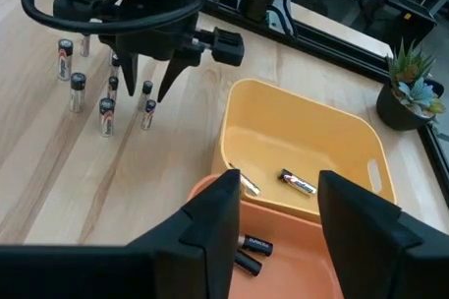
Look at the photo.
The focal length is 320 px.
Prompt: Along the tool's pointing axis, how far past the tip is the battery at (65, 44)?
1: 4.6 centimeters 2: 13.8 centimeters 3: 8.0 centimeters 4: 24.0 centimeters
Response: 4

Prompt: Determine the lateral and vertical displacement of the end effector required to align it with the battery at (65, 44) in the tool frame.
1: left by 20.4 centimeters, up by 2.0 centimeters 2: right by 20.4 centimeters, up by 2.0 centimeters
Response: 1

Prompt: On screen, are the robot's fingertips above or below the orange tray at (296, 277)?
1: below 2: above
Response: 2

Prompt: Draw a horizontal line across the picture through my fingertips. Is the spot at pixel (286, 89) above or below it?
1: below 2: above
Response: 2

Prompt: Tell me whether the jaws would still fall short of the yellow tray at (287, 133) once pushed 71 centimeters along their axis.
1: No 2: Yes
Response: 1

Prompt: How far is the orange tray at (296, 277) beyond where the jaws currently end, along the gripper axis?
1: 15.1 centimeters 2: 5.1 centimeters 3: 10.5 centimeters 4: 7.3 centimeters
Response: 1

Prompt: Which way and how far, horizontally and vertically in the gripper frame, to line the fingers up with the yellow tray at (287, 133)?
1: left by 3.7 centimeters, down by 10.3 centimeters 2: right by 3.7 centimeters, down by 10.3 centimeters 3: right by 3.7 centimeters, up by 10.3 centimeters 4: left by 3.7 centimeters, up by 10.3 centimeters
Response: 2

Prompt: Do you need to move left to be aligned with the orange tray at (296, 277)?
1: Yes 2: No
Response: 2

